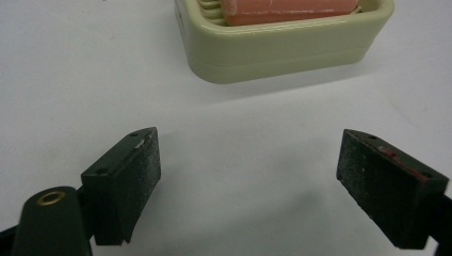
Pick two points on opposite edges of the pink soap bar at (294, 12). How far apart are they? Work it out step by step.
Physical size ≈ 7.3 cm
Edges: (223, 12), (350, 12)
Apparent size = 350 - 223 = 127 px
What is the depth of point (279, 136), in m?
0.12
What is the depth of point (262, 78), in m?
0.14
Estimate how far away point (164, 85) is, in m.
0.13
